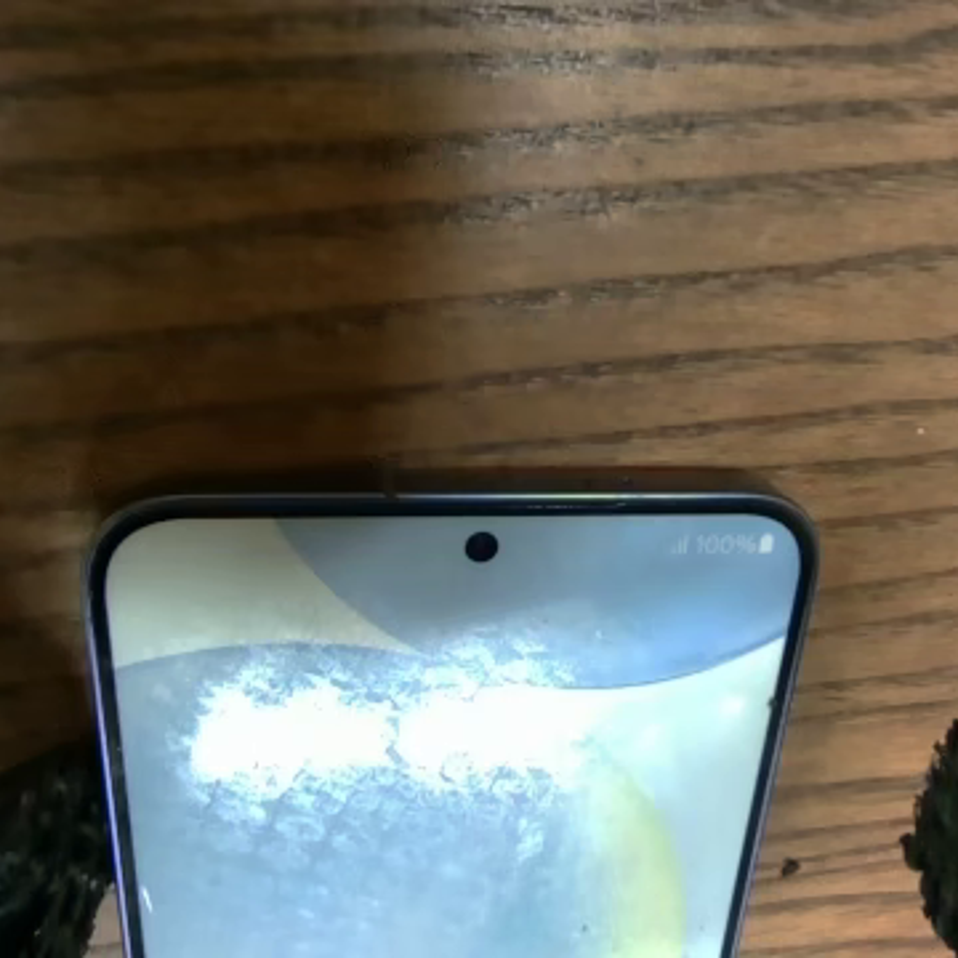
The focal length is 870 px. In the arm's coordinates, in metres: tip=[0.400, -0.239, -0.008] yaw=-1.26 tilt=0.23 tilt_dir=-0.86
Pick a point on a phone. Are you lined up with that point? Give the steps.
Phone: pixel (440, 687)
Spot straight below the gripper: (517, 777)
Gap right in the image ≈ -0.008 m
Gap up in the image ≈ 0.012 m
Image right, in the arm's axes = (cos(yaw), sin(yaw)) = (cos(-1.26), sin(-1.26)) = (0.306, -0.952)
Image up, in the arm's axes = (-sin(yaw), cos(yaw)) = (0.952, 0.306)
Move = gap right × image right + gap up × image up = -0.008 × (0.306, -0.952) + 0.012 × (0.952, 0.306) = (0.009, 0.011) m
Goal = tip + move = (0.400, -0.239) + (0.009, 0.011) = (0.409, -0.228) m
Distance to move = √(0.009² + 0.011²) = 0.014 m
Lined up (within 0.02 m)? 0.014 < 0.02, so yes
